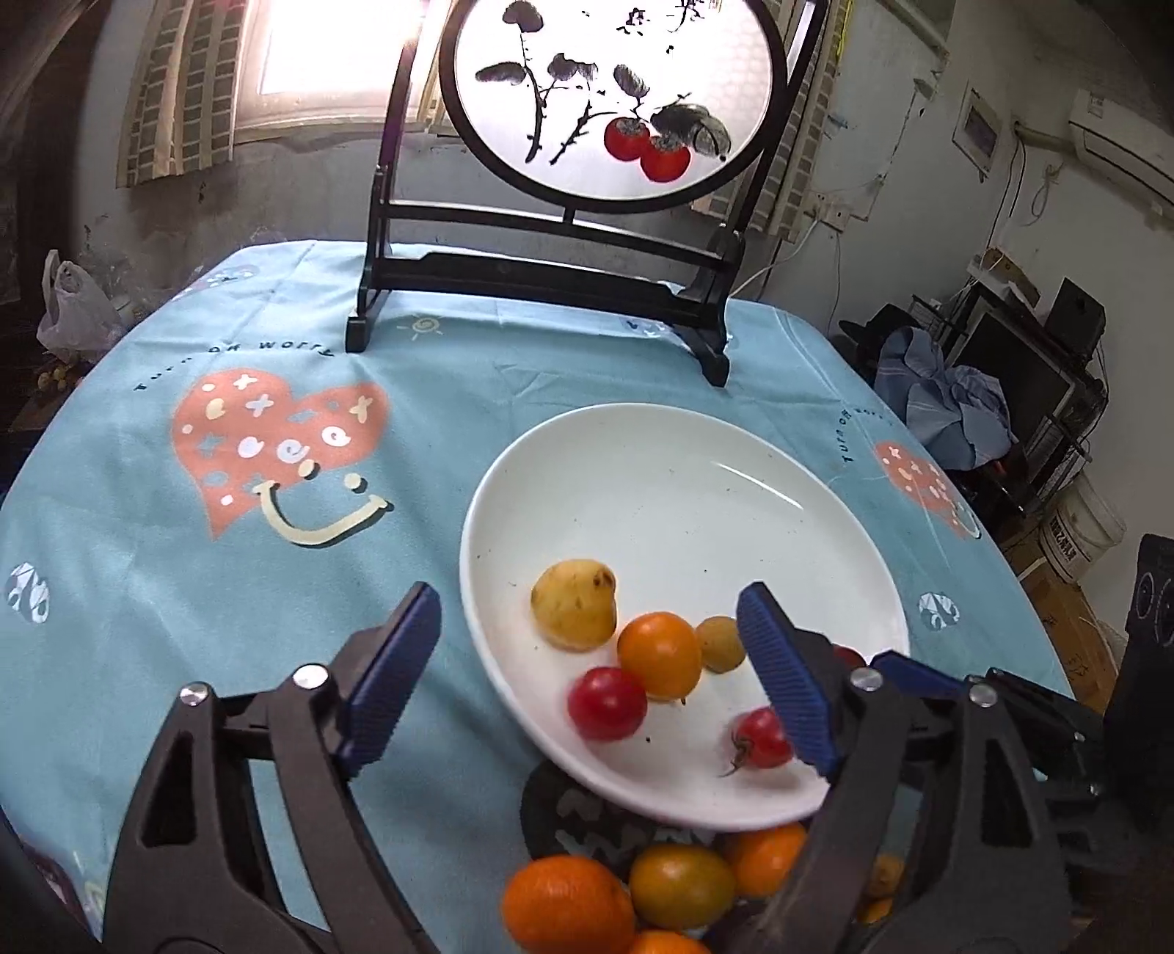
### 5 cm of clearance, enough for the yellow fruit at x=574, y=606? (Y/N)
Y

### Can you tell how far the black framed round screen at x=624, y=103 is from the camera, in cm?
About 29.7 cm from the camera.

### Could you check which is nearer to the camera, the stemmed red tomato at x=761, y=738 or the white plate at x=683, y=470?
The closer one is the stemmed red tomato.

